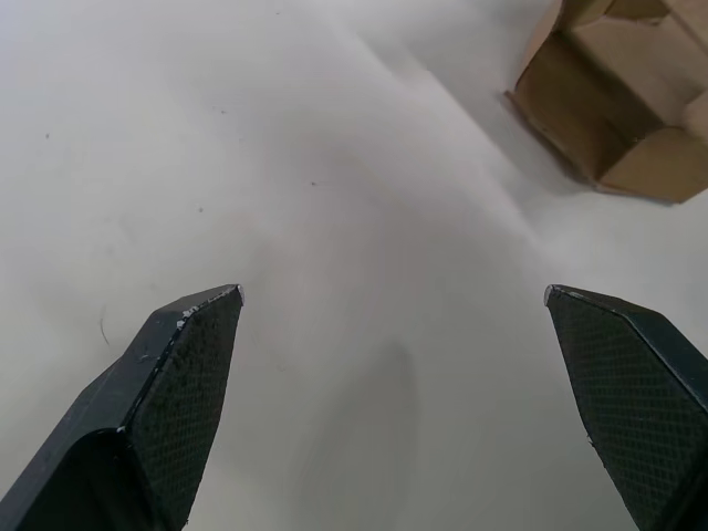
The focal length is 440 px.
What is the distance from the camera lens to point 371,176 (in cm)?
14.9

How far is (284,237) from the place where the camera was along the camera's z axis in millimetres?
132

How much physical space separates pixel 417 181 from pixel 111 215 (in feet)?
0.32

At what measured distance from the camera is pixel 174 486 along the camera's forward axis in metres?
0.07

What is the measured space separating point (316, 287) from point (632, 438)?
0.271ft

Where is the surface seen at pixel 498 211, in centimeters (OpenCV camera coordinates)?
(5.1, -1.8, 15.5)

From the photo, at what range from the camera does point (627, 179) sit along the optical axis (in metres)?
0.17

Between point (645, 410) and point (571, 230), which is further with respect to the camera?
point (571, 230)

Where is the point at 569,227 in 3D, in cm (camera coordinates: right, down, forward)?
(7.8, -1.3, 15.9)

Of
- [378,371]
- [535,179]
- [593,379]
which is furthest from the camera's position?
[535,179]

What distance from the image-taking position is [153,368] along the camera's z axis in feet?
0.20

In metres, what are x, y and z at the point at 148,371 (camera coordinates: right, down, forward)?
(-0.029, 0.015, 0.061)

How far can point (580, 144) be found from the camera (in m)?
0.17

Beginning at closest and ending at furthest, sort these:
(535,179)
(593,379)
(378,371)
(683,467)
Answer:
(683,467), (593,379), (378,371), (535,179)

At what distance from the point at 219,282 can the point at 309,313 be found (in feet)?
0.09

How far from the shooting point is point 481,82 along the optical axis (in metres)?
0.18

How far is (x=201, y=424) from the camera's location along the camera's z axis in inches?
2.92

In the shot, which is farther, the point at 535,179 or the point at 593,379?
the point at 535,179

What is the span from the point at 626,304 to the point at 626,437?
0.02 m

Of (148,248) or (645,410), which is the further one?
(148,248)

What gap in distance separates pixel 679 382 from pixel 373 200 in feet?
0.33

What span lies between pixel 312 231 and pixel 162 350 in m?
0.07

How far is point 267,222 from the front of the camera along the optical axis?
133mm
